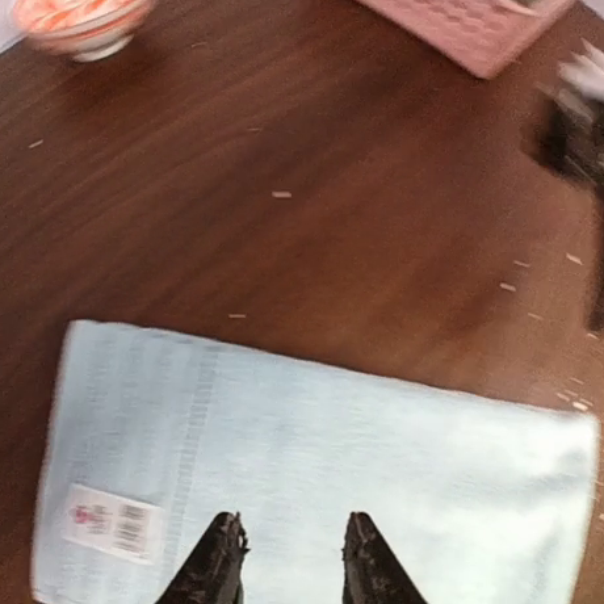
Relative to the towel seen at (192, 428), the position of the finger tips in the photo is lower.
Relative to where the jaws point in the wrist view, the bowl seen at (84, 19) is 16.3 centimeters up.
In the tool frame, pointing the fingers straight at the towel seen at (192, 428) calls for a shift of 5.0 centimeters left and 5.8 centimeters down.
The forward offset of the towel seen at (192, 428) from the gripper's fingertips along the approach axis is 10.5 centimeters.
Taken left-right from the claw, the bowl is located 13.5 centimeters left.
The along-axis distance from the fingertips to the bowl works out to 21.9 centimeters.
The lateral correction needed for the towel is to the left.
